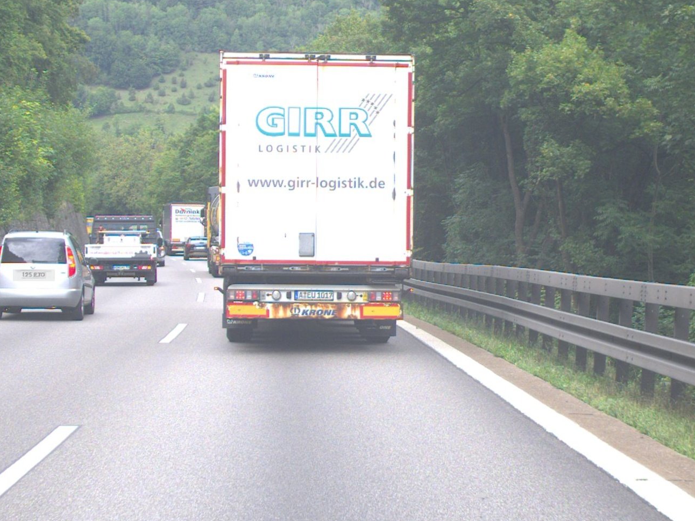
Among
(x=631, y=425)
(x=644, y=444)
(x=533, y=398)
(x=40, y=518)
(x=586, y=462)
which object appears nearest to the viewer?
(x=40, y=518)

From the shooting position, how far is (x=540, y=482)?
1147 centimetres

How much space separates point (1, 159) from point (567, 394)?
30.1 m

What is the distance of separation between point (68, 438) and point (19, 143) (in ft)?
131

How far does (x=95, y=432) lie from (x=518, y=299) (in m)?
12.6

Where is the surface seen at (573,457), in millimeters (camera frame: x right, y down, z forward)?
(1580, 1369, 12909)

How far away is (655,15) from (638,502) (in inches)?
1152

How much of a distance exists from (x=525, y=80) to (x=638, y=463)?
4143cm

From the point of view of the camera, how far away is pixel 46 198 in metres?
60.6

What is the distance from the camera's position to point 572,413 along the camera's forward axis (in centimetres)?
1617

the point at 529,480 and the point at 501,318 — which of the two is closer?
the point at 529,480

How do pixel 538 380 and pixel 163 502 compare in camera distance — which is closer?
pixel 163 502

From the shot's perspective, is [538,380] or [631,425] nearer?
[631,425]

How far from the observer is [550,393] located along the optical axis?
18154 millimetres

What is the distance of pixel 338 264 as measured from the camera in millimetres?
23534

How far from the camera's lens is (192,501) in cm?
1042

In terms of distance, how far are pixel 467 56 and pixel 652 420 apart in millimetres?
40344

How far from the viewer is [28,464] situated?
39.5ft

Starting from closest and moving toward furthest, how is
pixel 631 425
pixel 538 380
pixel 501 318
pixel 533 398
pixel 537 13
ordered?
pixel 631 425 → pixel 533 398 → pixel 538 380 → pixel 501 318 → pixel 537 13

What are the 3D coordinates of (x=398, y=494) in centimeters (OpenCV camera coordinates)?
(30, 137, 1086)

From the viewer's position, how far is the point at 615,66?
43396 millimetres

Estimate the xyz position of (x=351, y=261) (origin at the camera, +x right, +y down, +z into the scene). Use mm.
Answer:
(49, 17, 23468)

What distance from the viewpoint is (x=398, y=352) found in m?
24.3
